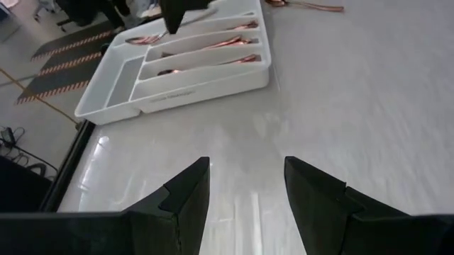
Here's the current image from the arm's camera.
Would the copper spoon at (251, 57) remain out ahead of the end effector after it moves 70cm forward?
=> nope
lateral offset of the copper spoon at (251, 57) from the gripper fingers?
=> 3.1cm right
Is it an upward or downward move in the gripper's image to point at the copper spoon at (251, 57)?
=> up
